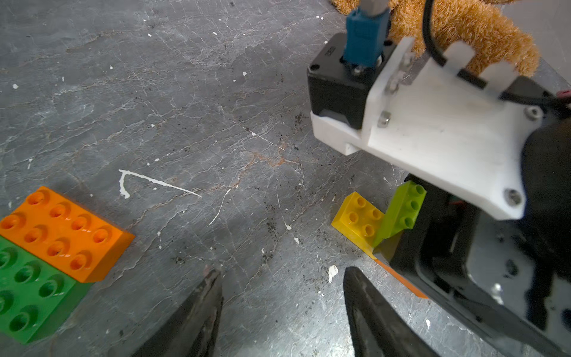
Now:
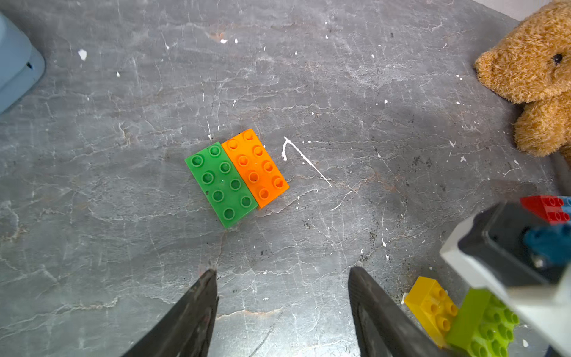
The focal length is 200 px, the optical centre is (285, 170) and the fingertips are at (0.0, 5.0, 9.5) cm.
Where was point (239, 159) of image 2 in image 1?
[28, 235]
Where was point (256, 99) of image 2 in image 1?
[64, 144]
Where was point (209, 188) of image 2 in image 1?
out of view
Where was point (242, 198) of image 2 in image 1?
[39, 288]
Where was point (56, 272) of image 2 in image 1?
out of view
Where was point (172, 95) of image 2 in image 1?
out of view
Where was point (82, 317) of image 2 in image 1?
out of view
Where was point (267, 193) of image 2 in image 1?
[82, 259]
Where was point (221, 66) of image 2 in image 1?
out of view
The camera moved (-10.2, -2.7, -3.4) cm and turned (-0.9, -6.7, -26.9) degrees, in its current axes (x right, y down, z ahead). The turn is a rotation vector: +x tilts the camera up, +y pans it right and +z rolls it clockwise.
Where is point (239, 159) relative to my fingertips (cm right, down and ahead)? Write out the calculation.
Match in image 1: (28, 235)
Lens distortion: small
With the camera's turn undone = (28, 235) rotated by (0.9, 6.7, 26.9) degrees = (81, 121)
Parallax in x = 81 - 239 = -158 px
Pixels from centre = 81 - 285 = -204 px
Depth = (focal length × move right - pixels from centre × move ahead) / parallax = (200 × (-10.2) - (-204) × (-3.4)) / (-158) = (-2040 - 693.6) / (-158) = -2733.6 / (-158) = 17.3 cm
Right of the camera = (x - centre x) × depth / focal length = (239 - 285) × 17.3 / 200 = -4.0 cm
Down from the camera = (y - centre y) × depth / focal length = (159 - 170) × 17.3 / 200 = -1.0 cm
Offset = (right, down, depth) - fingertips = (-4.0, -1.0, 17.3) - (0.0, 5.0, 9.5) = (-4.0, -6.0, 7.8) cm
If I closed now, would that point be between the fingertips? no
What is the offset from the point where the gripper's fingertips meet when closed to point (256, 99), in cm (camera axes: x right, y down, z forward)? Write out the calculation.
Match in image 1: (64, 144)
Lens distortion: small
With the camera's turn undone = (64, 144) rotated by (0.9, 6.7, 26.9) degrees = (140, 61)
Parallax in x = 140 - 256 = -116 px
Pixels from centre = 140 - 285 = -145 px
Depth = (focal length × move right - pixels from centre × move ahead) / parallax = (200 × (-10.2) - (-145) × (-3.4)) / (-116) = (-2040 - 493) / (-116) = -2533 / (-116) = 21.8 cm
Right of the camera ≈ -3.1 cm
Down from the camera ≈ -7.2 cm
Offset = (right, down, depth) - fingertips = (-3.1, -7.2, 21.8) - (0.0, 5.0, 9.5) = (-3.1, -12.2, 12.3) cm
If I closed now, would that point be between the fingertips? no
